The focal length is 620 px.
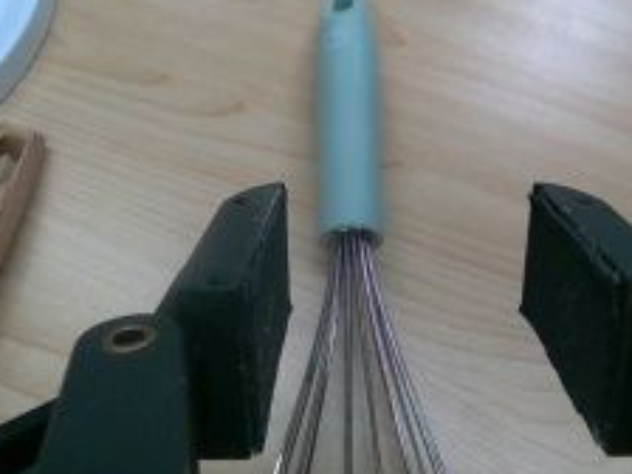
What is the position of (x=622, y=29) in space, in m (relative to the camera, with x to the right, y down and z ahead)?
(0.145, -0.098, 0.274)

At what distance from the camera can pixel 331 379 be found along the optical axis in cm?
19.5

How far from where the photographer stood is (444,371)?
0.197m

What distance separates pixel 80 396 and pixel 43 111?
0.202 m

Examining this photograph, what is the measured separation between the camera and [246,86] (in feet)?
0.815

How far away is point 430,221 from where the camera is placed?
223mm

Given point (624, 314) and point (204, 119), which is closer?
point (624, 314)

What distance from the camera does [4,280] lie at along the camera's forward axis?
0.680ft

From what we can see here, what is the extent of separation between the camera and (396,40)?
264 mm

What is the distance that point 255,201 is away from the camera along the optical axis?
10.3cm

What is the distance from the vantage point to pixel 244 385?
0.257ft

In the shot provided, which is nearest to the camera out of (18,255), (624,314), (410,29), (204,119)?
(624,314)

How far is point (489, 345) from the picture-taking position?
0.201 meters

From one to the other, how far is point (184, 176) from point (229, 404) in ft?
0.522

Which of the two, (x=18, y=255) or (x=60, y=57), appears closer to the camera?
(x=18, y=255)

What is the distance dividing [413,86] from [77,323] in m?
0.155

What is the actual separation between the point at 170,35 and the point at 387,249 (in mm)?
131

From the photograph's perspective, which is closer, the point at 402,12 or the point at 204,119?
the point at 204,119

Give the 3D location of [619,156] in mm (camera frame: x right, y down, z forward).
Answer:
(124, -33, 239)

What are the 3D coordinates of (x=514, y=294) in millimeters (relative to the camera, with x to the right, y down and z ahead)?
(70, 20, 210)

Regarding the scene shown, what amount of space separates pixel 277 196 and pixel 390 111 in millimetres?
149

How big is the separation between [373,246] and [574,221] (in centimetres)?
11.7

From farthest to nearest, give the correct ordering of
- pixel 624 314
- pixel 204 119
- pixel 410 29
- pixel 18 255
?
1. pixel 410 29
2. pixel 204 119
3. pixel 18 255
4. pixel 624 314
